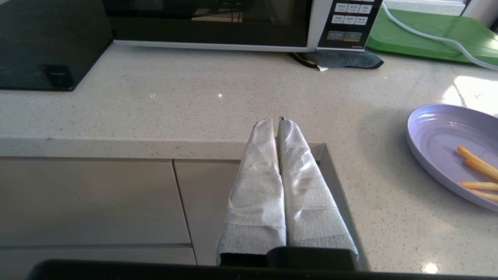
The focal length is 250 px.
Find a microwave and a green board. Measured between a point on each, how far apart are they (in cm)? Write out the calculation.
Microwave: pixel (272, 25), depth ≈ 45.6 cm
Green board: pixel (390, 39), depth ≈ 58.0 cm
Offset across the image ≈ 28.8 cm
Depth offset = 58.0 − 45.6 = 12.4 cm
Total distance = √(offset across the image² + depth offset²) = √(28.8² + 12.4²) = 31.4 cm
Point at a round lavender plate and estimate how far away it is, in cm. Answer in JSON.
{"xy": [445, 126], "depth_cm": 39.0}
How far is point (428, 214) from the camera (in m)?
0.28
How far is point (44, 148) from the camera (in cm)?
34.0
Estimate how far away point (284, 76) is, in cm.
47.8
